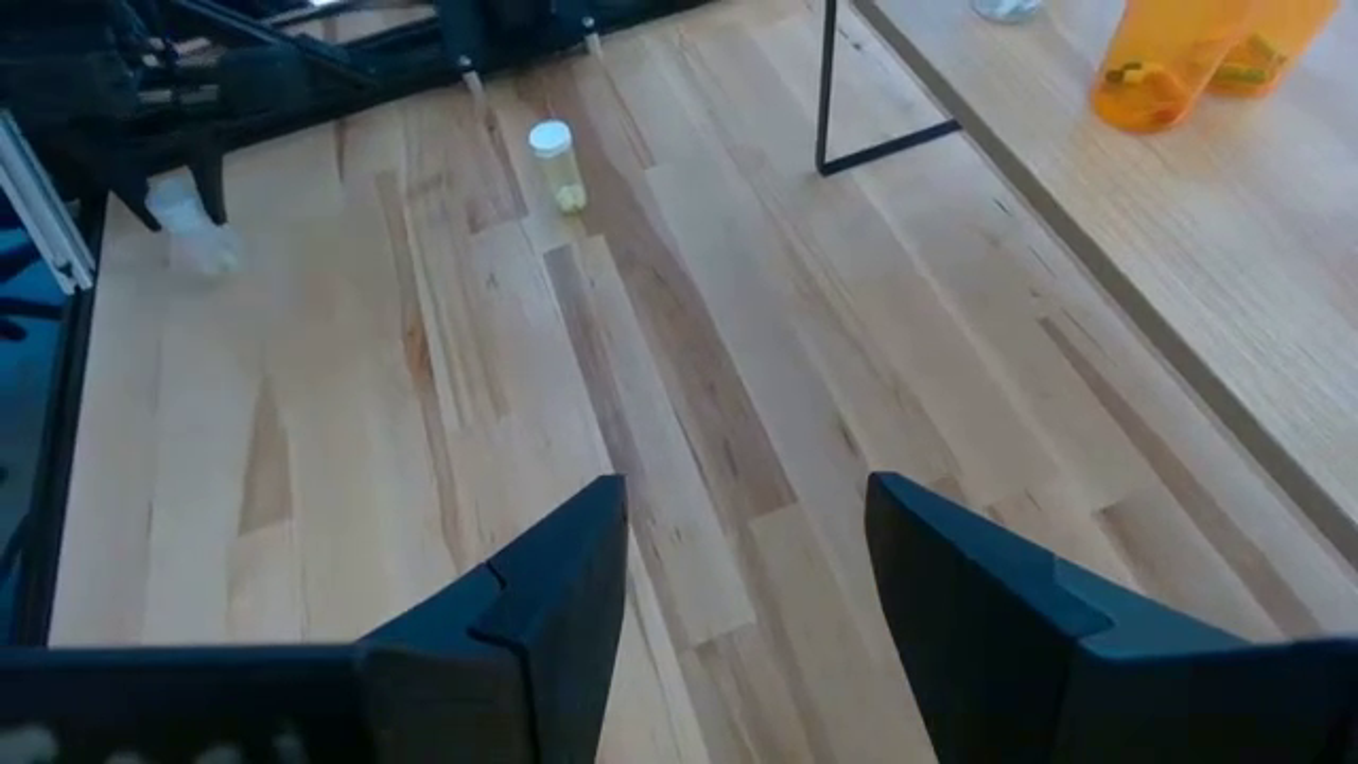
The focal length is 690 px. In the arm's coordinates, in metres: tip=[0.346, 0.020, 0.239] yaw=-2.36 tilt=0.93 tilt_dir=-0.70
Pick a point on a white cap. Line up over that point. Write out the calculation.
White cap: pixel (548, 136)
Spot straight below the gripper: (781, 714)
Gap right in the image: about -0.126 m
Gap up in the image: about 0.333 m
Image right, in the arm's axes = (cos(yaw), sin(yaw)) = (cos(-2.36), sin(-2.36)) = (-0.710, -0.704)
Image up, in the arm's axes = (-sin(yaw), cos(yaw)) = (0.704, -0.710)
Move = gap right * image right + gap up * image up = -0.126 * (-0.710, -0.704) + 0.333 * (0.704, -0.710) = (0.324, -0.148) m
New position = tip + move = (0.346, 0.020) + (0.324, -0.148) = (0.670, -0.128) m
Length of the move = sqrt(0.324^2 + (-0.148)^2) = 0.356 m
Lined up to begin with (within 0.02 m)? 0.356 >= 0.02, so no
